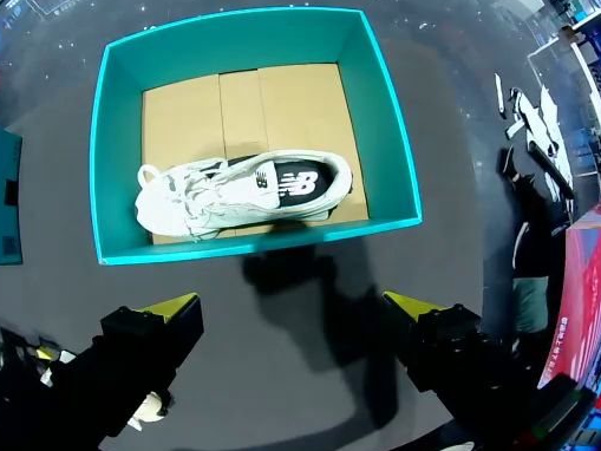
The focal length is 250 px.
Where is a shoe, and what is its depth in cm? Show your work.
Position in the image: (200, 198)
Edges: (240, 159), (247, 224)
Size in pixels = √((247 − 240)² + (224 − 159)²) = 65 px
Actual size ≈ 7.3 cm
Depth = focal length × actual size / size in pixels = 250 × 7.3 / 65 = 28.1 cm
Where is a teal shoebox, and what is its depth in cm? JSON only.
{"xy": [232, 41], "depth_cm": 30.1}
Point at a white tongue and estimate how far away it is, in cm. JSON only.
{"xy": [255, 189], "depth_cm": 27.1}
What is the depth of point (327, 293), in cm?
37.8
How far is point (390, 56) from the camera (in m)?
0.42
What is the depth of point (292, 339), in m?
0.37
